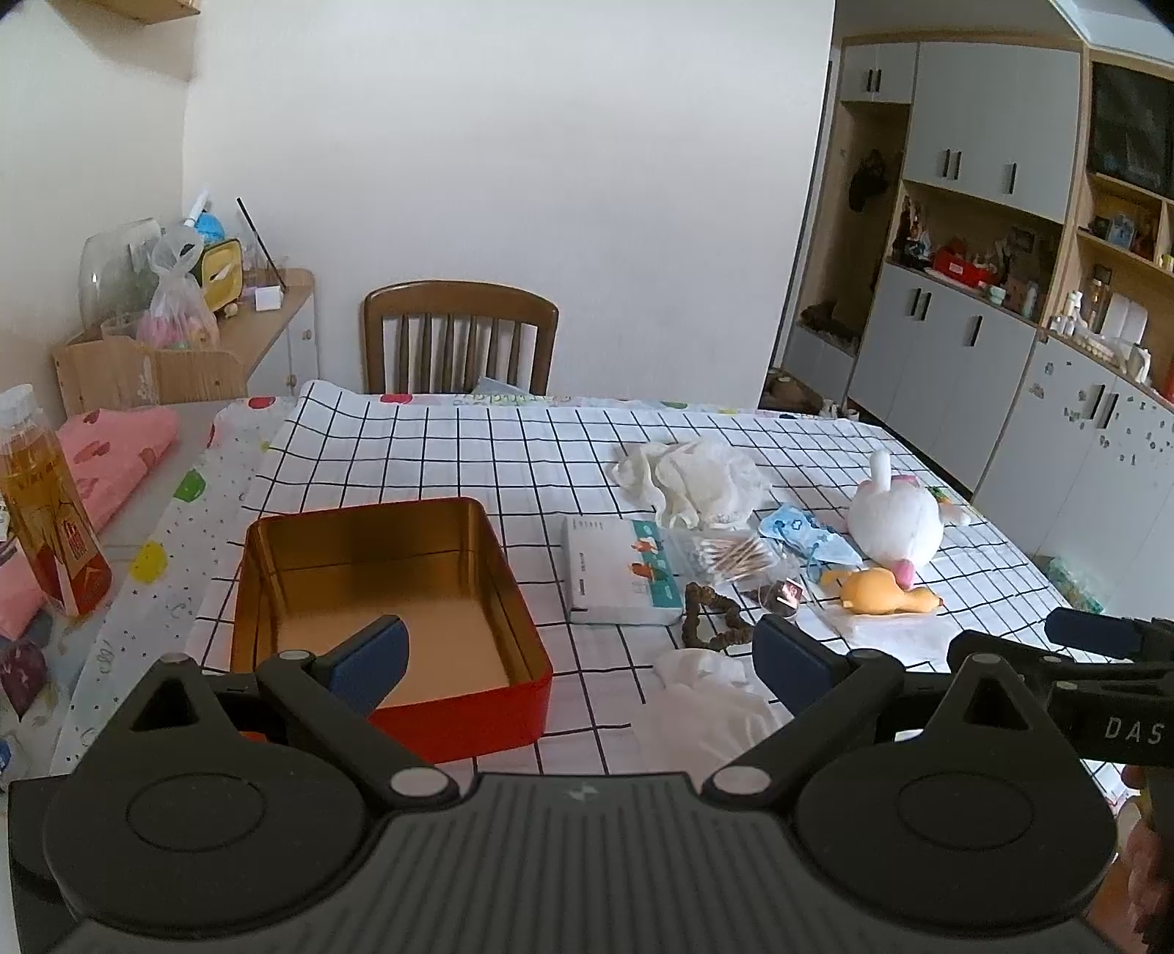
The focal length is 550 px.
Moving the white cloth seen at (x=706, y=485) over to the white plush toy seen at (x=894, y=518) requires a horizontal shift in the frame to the right.
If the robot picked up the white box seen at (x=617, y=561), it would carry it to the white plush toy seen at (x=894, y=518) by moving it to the right in the frame.
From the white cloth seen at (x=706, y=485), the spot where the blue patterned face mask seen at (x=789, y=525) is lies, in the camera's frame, 8.8 cm right, 4.0 cm down and 0.1 cm back.
